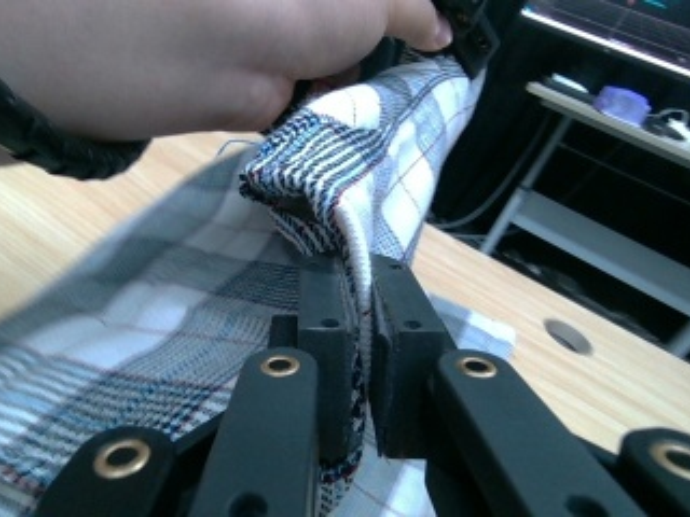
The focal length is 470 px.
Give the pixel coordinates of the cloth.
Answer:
(361,216)

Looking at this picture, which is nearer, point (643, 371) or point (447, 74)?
point (447, 74)

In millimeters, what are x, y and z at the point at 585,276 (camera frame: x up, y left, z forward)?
(-79, -1023, 2081)

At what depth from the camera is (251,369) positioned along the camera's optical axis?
6.7cm

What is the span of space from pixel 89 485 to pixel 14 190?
413 millimetres

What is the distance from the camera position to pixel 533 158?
188.8cm

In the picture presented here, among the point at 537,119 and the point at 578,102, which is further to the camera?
the point at 537,119

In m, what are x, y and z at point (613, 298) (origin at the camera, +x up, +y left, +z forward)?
(-0.167, -1.120, 2.045)

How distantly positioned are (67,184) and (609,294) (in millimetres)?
2146

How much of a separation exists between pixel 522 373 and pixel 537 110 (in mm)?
1707

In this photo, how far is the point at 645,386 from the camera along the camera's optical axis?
1.508 ft

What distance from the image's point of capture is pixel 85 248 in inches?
13.45

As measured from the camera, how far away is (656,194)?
66.33 inches

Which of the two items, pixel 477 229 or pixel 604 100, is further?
pixel 477 229

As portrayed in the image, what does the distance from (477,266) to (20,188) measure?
465mm

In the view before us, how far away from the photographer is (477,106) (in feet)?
6.525

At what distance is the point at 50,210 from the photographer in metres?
0.365

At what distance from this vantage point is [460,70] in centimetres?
26.8
